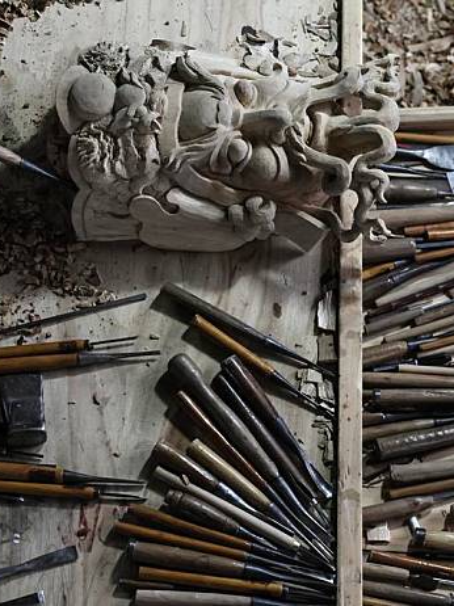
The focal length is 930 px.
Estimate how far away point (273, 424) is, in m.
2.268
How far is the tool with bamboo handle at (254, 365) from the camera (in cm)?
230.1
